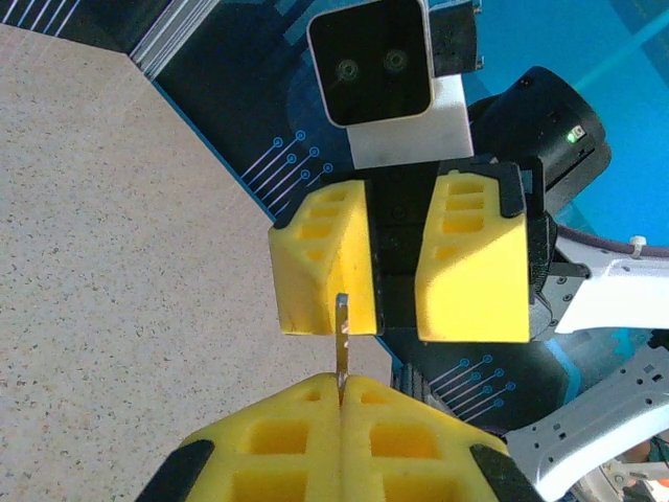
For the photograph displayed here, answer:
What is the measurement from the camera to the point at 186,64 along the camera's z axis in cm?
71.0

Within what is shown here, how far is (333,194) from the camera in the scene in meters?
0.14

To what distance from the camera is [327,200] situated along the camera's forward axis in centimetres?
14.2

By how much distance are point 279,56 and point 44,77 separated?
349mm

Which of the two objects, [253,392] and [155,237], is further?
[155,237]

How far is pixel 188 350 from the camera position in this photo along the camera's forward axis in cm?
38.2

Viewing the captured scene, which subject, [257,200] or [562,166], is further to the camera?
[257,200]

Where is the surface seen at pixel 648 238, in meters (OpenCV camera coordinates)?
(0.485, -0.018, 0.622)

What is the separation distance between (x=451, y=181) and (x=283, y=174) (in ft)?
2.06

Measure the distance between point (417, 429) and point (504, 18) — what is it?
0.66 metres

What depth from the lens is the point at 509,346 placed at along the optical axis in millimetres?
751

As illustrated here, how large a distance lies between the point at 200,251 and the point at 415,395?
45.9 cm

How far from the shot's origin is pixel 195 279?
45.6 cm

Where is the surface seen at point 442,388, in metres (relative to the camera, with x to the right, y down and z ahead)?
(0.213, 0.271, 0.797)

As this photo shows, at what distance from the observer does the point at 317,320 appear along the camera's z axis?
0.333 ft

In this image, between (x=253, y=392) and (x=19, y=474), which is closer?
(x=19, y=474)

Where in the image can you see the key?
(340, 335)

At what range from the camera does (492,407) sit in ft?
2.60
